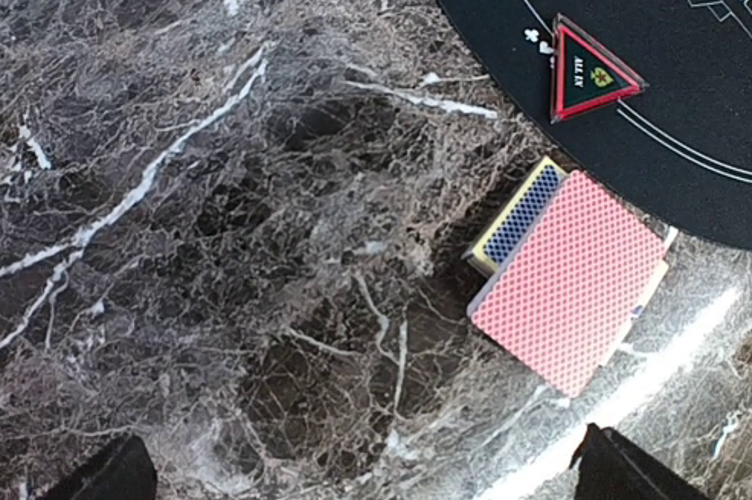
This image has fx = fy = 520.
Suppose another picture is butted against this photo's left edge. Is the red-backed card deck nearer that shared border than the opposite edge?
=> no
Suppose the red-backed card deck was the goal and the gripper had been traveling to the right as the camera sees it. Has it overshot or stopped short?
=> stopped short
